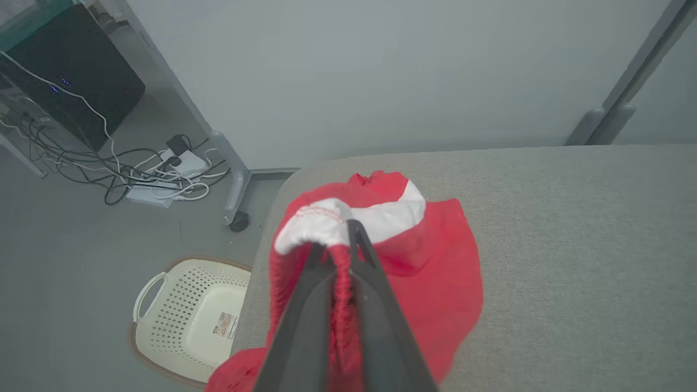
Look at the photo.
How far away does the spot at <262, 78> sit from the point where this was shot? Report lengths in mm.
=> 591
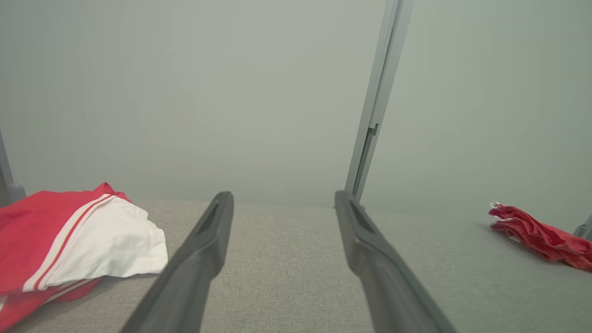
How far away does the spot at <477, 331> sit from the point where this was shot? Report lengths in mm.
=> 257
